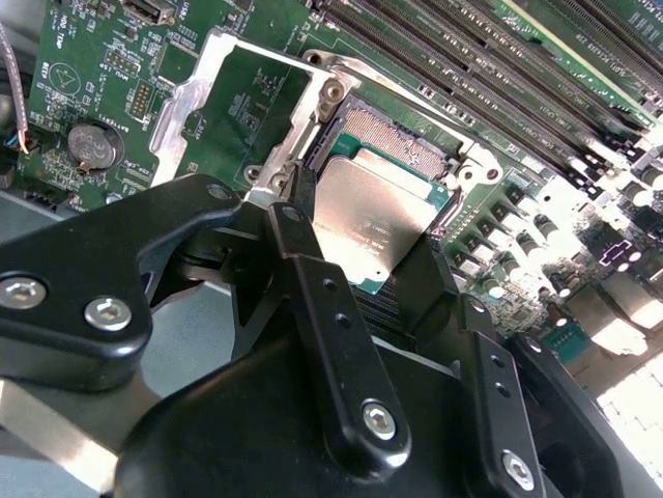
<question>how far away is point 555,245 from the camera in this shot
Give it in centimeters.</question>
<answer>roughly 20.9 centimetres</answer>
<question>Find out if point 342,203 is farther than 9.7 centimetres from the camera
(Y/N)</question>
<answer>Y</answer>
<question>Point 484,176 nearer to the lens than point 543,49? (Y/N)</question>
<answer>N</answer>
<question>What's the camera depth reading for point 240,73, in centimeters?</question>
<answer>roughly 16.5 centimetres</answer>
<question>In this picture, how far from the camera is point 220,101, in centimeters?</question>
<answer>roughly 17.1 centimetres</answer>
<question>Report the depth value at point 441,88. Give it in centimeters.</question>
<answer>roughly 16.6 centimetres</answer>
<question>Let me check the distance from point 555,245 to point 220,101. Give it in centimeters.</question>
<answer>roughly 17.7 centimetres</answer>
